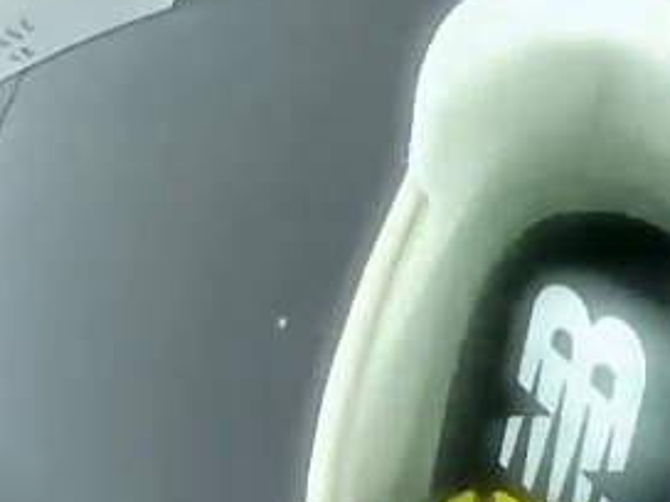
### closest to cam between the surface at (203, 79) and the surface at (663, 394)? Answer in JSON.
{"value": "surface at (663, 394)"}

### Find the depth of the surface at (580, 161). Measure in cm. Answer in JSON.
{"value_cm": 8.5}

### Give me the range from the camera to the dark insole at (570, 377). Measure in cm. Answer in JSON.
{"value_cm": 10.0}

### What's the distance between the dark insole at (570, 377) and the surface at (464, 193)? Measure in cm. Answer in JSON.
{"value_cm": 4.8}

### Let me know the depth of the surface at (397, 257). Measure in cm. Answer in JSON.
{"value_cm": 9.0}

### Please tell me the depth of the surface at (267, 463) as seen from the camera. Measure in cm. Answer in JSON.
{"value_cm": 18.1}

